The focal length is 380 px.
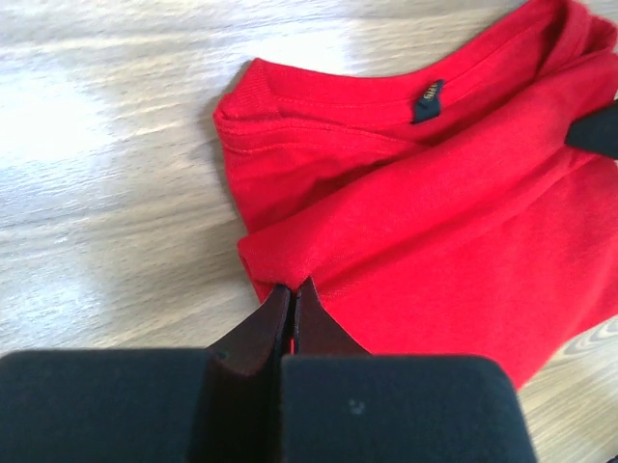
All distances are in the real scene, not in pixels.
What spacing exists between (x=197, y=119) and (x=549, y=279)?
0.721 ft

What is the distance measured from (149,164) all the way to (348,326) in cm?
11.5

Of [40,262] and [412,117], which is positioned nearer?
[40,262]

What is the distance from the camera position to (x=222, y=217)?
0.16m

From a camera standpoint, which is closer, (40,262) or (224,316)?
(40,262)

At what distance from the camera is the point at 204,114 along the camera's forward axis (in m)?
0.14

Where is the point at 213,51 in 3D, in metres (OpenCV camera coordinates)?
(-0.036, -0.069, 0.140)

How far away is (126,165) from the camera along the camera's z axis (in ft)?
0.46

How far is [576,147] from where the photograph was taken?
20.2cm

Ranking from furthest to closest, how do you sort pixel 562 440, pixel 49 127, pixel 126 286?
pixel 562 440, pixel 126 286, pixel 49 127

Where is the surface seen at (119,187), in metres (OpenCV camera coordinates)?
(-0.072, -0.018, 0.141)

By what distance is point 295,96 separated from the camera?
154 mm

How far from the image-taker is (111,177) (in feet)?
0.46

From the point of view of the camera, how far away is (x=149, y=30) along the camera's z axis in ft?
0.43

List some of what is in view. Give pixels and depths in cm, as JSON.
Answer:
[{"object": "black neck label", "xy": [427, 101], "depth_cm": 17.3}]

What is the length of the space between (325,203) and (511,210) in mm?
107

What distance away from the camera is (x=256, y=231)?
0.16 metres

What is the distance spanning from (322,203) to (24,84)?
11.0 centimetres
